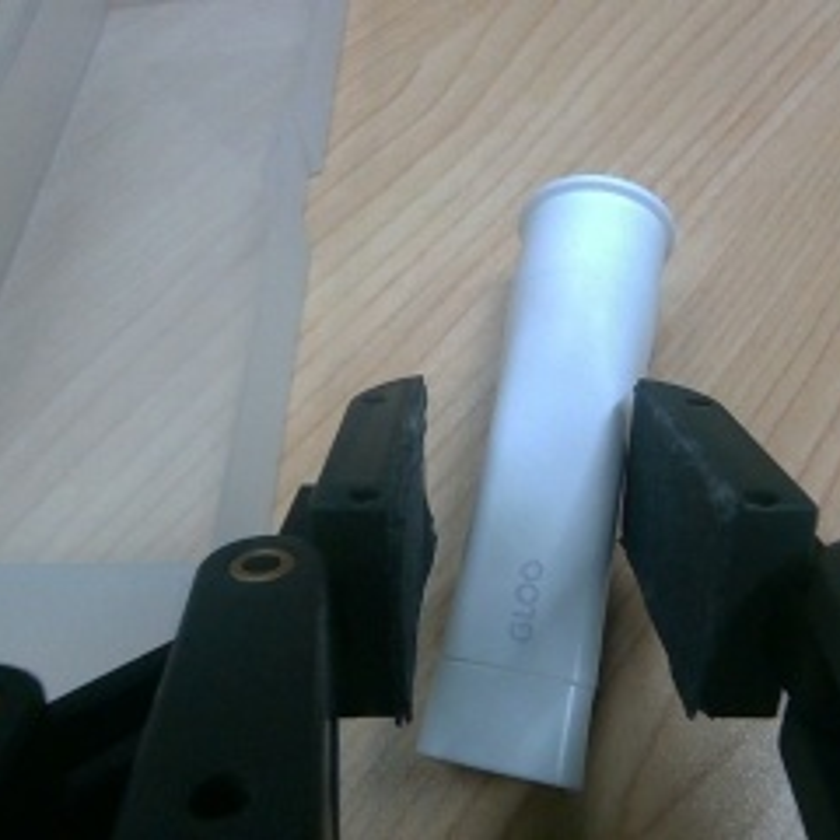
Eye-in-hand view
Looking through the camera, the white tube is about 9.1 centimeters away.
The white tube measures 1.9 centimeters across.
